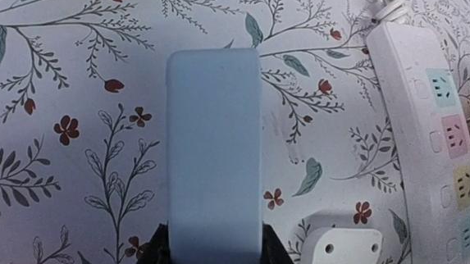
[request] If a plan requires the white plug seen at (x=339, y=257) to be right of the gripper in the camera view, is that requirement met?
[reply] Yes.
[request] If a wiper moved rightward across the whole photo, which would it pass later, the white plug or the socket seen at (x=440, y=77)?
[reply] The socket.
[request] Which of the image's two halves, right or left, should you print if you want the socket out of the print?
[reply] Left.
